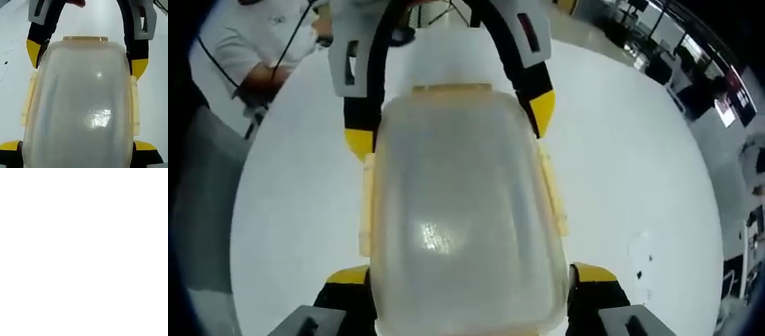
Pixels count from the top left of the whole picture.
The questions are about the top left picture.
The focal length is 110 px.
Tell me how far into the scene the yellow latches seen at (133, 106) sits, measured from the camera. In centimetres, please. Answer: 10.1 cm
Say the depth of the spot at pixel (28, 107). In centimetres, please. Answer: 9.9 cm
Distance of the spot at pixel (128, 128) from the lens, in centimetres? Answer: 9.2 cm
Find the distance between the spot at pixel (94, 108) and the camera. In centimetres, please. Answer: 10.2 cm
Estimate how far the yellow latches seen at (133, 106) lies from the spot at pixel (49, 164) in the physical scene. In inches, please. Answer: 4.0 in
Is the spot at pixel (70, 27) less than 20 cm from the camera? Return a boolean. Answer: False
